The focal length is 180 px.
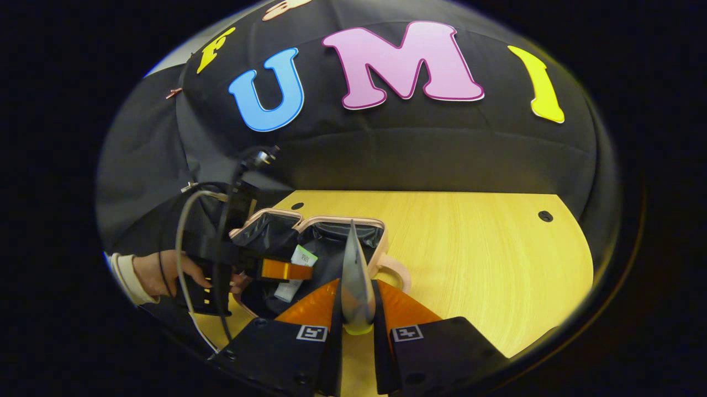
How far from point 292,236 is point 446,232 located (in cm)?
36.9

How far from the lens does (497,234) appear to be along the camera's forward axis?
32.4cm

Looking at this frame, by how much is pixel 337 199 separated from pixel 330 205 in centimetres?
4.5

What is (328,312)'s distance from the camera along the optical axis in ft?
0.280

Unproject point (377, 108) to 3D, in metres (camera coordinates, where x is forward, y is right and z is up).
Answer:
(0.397, 0.062, 0.279)

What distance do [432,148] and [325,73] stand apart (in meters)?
0.382

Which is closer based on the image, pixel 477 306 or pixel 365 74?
pixel 477 306

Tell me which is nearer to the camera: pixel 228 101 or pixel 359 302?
pixel 359 302

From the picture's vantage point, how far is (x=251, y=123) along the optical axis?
0.507m

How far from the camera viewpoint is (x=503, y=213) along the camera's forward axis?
37.4 centimetres

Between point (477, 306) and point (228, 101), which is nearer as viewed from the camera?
point (477, 306)

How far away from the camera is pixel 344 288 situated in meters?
0.097

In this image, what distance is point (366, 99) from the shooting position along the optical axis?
1.255 ft

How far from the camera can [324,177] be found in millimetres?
640

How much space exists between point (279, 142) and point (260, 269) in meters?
0.527

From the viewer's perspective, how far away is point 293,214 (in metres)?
0.492

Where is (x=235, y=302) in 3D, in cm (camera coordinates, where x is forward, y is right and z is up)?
(29.0, -28.8, -27.2)
